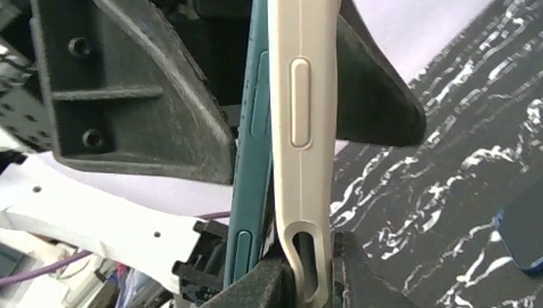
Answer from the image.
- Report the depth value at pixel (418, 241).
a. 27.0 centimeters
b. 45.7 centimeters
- b.
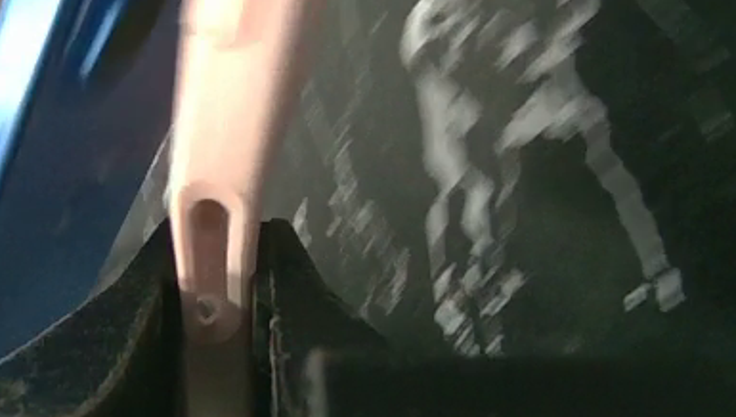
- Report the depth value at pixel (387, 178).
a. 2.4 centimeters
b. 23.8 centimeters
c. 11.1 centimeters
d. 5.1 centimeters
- b.
